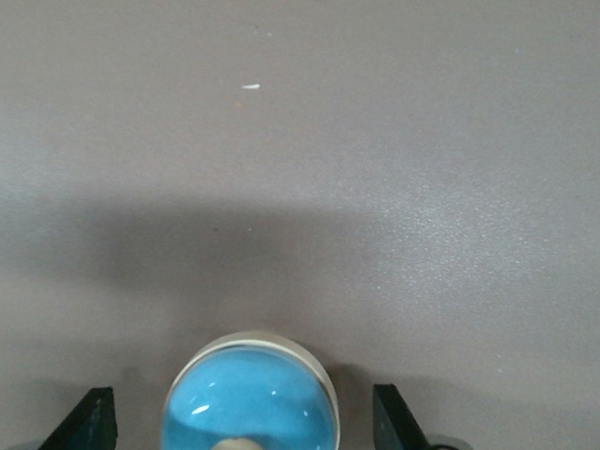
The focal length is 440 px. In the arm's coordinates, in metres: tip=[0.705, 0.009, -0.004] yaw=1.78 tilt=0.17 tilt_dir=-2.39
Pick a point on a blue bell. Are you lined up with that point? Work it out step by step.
Blue bell: at (251, 425)
Spot straight below the gripper: (243, 393)
Offset right in the picture ≈ 0.007 m
Offset up in the picture ≈ 0.001 m
Picture right, in the arm's axes = (cos(yaw), sin(yaw)) = (cos(1.78), sin(1.78)) = (-0.208, 0.978)
Picture up, in the arm's axes = (-sin(yaw), cos(yaw)) = (-0.978, -0.208)
Move = offset right × picture right + offset up × picture up = 0.007 × (-0.208, 0.978) + 0.001 × (-0.978, -0.208) = (-0.002, 0.007) m
Goal = tip + move = (0.705, 0.009) + (-0.002, 0.007) = (0.703, 0.016) m
Length of the move = √((-0.002)² + 0.007²) = 0.007 m
Lined up (within 0.02 m)? 0.007 < 0.02, so yes
